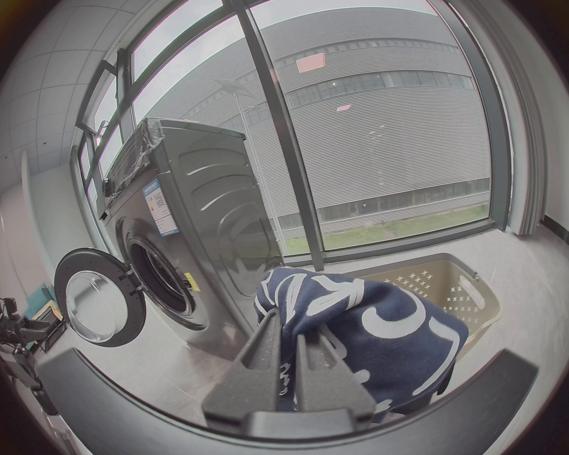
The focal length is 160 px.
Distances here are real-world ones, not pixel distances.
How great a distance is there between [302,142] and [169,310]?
3.522 feet

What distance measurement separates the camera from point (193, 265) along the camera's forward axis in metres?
0.29

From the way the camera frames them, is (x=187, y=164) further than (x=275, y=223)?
No

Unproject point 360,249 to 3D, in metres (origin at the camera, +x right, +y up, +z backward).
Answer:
(0.505, -0.149, -0.979)

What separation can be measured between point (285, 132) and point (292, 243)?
73.7 cm

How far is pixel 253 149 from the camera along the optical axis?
35.88 inches

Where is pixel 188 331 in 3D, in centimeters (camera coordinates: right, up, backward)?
(-40.3, -43.5, -51.8)

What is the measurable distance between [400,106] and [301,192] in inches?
30.46

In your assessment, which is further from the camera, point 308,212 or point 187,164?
point 308,212

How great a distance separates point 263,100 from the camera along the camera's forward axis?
781 mm

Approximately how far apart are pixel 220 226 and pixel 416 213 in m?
1.14

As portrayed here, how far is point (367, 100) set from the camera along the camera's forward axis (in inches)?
25.36

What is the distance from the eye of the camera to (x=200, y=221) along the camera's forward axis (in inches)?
12.33

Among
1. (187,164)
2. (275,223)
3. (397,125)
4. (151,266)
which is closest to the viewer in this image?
(187,164)

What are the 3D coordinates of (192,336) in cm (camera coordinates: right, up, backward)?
(-40.0, -47.7, -53.6)

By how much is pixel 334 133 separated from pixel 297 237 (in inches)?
27.80

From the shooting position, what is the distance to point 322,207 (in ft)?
3.27

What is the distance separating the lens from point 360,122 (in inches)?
28.00

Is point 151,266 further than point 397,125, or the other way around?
point 397,125

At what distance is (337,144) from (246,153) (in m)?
0.54

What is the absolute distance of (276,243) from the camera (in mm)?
668

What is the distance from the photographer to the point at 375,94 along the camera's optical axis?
2.027ft

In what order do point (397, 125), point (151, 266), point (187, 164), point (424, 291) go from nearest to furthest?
point (187, 164) → point (424, 291) → point (151, 266) → point (397, 125)
